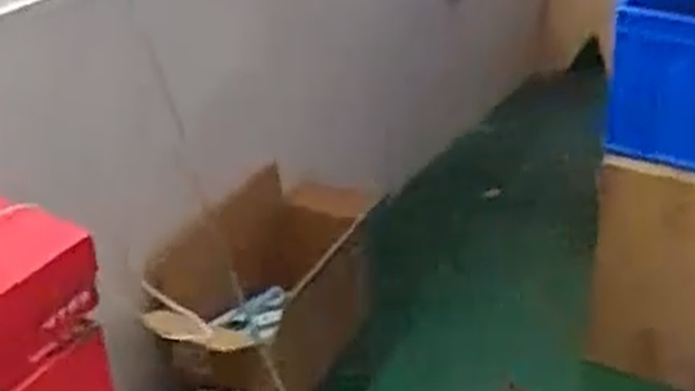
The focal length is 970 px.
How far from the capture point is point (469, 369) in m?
1.482

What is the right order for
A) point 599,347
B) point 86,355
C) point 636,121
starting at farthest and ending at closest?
1. point 599,347
2. point 636,121
3. point 86,355

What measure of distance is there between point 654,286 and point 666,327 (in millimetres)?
88

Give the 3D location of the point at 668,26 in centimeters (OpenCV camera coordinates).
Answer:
(46.0, -24.3, 143.2)

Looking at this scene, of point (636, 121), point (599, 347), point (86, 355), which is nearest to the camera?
point (86, 355)

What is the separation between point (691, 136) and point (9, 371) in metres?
0.992

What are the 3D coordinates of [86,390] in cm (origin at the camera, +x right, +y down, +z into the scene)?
(-31.8, 23.9, 116.7)

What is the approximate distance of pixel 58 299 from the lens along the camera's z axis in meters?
1.124

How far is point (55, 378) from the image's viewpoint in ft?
3.775

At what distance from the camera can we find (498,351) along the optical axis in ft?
4.871

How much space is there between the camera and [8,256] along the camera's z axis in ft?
3.689

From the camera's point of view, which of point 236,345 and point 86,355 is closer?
point 86,355

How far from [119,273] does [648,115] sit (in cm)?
85.9

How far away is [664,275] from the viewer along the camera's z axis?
150.8 cm

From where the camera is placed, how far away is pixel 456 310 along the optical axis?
154.1 cm

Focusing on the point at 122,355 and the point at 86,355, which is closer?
the point at 86,355

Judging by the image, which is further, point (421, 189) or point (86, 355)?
point (421, 189)

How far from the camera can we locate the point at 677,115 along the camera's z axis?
1408 millimetres

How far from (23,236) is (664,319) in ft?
3.251

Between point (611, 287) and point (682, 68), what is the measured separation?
0.349 metres

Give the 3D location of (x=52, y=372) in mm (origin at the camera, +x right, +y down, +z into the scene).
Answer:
(-356, 213, 1148)

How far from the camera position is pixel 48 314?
3.681 feet

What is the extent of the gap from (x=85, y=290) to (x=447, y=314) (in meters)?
0.630
